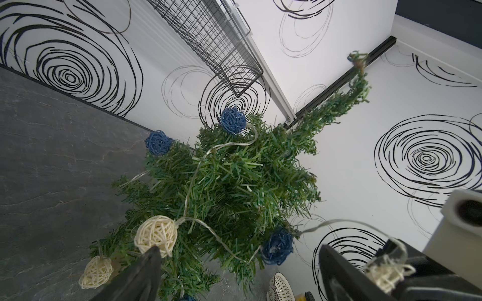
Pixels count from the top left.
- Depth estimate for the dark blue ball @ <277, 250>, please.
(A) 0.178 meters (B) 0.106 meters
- (A) 0.178 meters
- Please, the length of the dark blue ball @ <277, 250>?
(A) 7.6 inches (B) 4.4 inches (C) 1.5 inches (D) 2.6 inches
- (C) 1.5 inches
